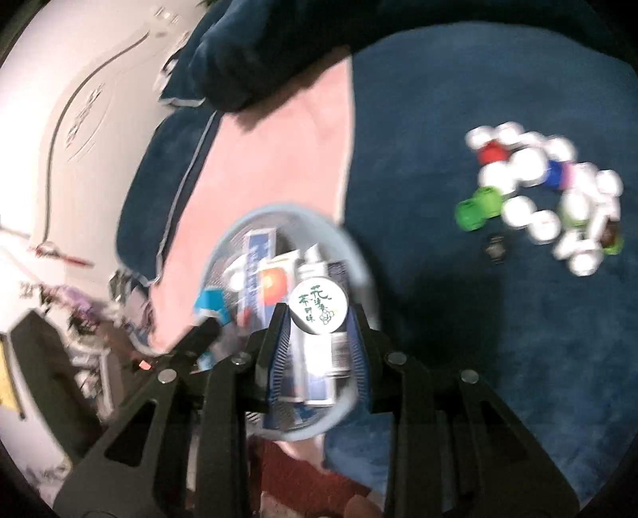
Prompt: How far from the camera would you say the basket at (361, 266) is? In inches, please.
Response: 7 inches

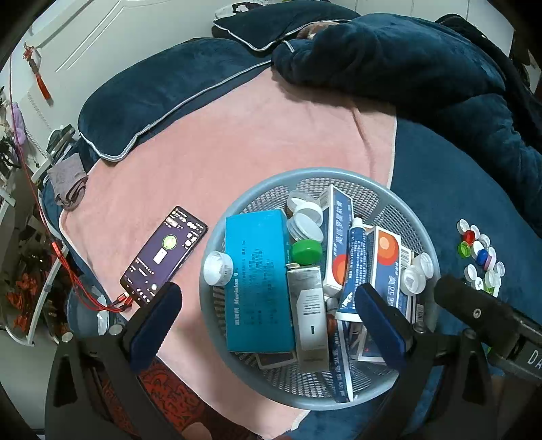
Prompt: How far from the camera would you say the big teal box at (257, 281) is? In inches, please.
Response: 6 inches

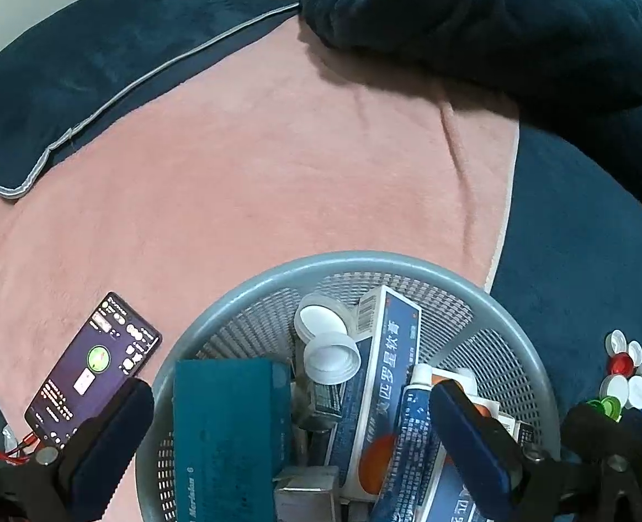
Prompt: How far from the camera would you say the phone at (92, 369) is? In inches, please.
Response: 9 inches

